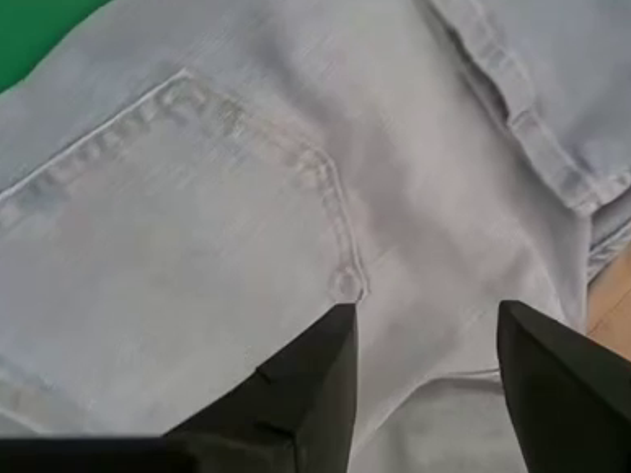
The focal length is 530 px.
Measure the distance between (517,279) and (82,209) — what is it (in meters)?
0.205

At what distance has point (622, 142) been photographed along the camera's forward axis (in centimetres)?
26.1

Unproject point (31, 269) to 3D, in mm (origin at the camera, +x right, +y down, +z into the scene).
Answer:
(-105, 13, 209)

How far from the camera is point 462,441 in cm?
26.5

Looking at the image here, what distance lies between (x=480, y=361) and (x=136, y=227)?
17.4 cm

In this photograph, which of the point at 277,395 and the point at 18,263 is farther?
the point at 18,263

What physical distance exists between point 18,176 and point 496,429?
0.793 ft

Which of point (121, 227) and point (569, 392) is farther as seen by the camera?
point (121, 227)

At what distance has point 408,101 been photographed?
24.8cm

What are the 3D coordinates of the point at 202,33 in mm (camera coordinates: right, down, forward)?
(-44, -80, 216)

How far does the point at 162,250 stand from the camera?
0.225 metres

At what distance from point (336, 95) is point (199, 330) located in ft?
0.390

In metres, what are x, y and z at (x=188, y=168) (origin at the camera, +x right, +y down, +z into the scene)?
(-0.051, -0.027, 0.223)

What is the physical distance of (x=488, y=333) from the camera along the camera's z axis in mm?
264

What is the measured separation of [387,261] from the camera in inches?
10.26

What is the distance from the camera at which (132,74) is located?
0.684 ft

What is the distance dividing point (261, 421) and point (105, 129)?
174 millimetres

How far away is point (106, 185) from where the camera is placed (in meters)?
0.213

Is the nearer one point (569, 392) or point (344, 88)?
point (569, 392)

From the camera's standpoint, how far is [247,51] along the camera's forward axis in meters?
0.222
